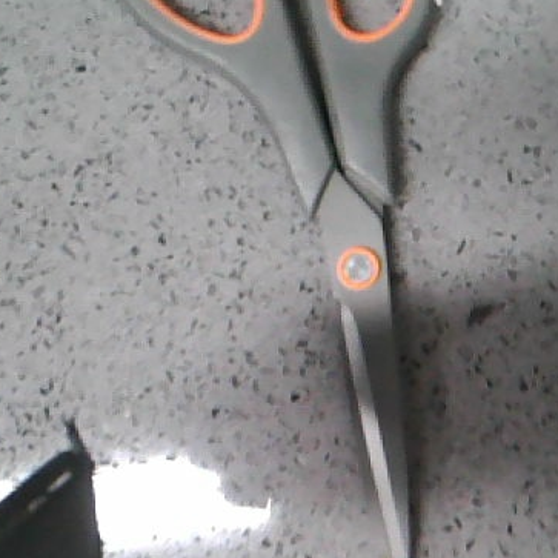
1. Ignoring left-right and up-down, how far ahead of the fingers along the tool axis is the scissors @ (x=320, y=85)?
Still 0.098 metres.
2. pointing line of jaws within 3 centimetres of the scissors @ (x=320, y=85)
no
